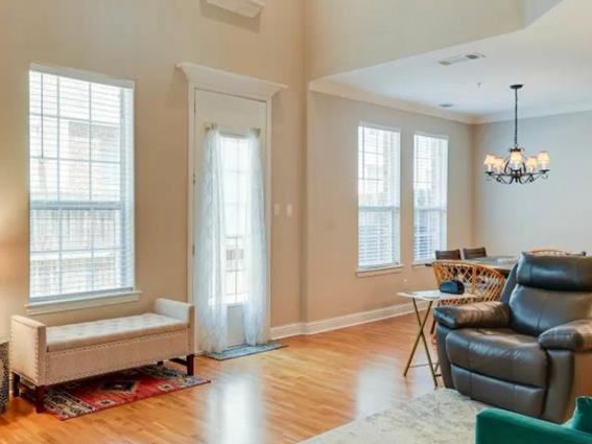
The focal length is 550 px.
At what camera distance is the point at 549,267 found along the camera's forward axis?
14.5ft

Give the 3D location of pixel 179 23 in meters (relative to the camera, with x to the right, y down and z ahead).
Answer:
(-1.09, -1.83, 5.04)

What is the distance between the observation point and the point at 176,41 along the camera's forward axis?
16.5 ft

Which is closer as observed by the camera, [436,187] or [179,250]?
[179,250]

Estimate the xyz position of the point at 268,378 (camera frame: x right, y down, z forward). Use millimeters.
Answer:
(-236, 1294, 4559)

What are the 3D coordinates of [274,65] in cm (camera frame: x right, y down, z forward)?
(-25, -167, 596)

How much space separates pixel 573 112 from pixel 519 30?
384cm

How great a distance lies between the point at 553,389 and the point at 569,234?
16.6 feet

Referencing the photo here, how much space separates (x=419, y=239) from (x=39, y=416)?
5.78 meters

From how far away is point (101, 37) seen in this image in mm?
4470

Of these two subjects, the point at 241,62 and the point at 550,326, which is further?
the point at 241,62

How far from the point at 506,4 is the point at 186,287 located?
365 cm

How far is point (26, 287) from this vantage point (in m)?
4.02

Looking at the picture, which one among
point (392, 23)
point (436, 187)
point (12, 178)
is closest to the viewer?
point (12, 178)

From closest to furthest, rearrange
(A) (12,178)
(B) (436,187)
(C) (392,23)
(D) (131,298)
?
(A) (12,178), (D) (131,298), (C) (392,23), (B) (436,187)

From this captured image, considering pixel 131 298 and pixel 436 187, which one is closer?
pixel 131 298

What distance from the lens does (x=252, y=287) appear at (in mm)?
5694

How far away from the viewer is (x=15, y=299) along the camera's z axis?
396cm

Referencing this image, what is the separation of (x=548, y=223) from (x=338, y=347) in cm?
423

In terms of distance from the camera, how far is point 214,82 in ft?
17.5

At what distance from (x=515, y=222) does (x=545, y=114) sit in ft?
5.15

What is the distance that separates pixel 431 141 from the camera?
8.29 meters

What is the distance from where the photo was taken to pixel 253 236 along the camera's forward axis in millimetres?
5672
